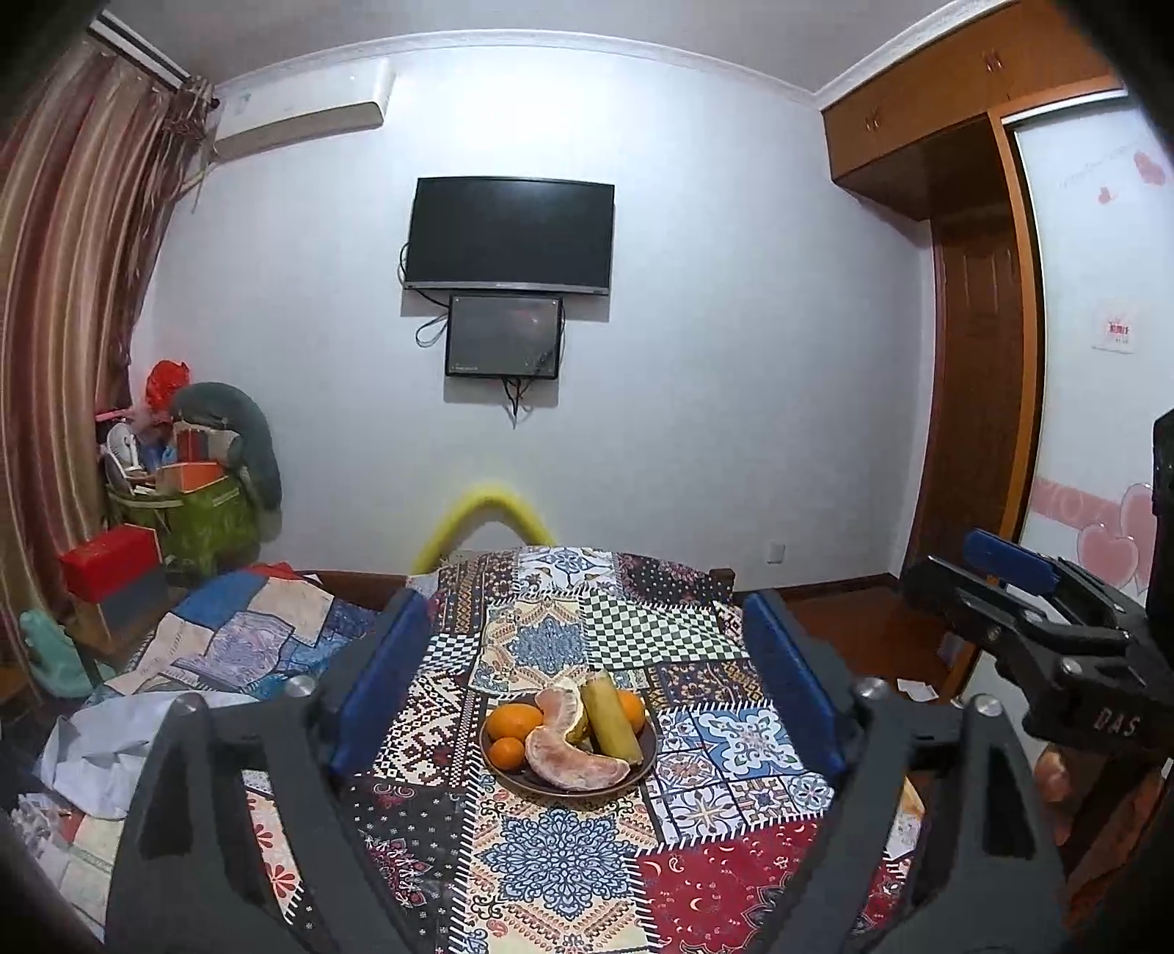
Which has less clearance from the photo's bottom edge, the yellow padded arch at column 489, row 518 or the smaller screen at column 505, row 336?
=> The yellow padded arch
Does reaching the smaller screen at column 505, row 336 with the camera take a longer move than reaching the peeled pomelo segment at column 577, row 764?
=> Yes
